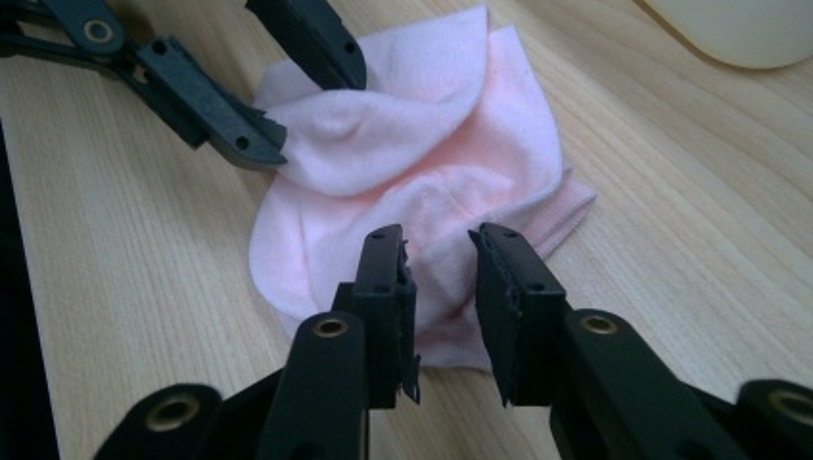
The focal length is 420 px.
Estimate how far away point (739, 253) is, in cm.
12.4
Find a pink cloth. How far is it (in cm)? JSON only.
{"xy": [424, 152], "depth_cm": 11.1}
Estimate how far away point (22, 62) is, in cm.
18.1
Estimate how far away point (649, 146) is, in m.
0.142
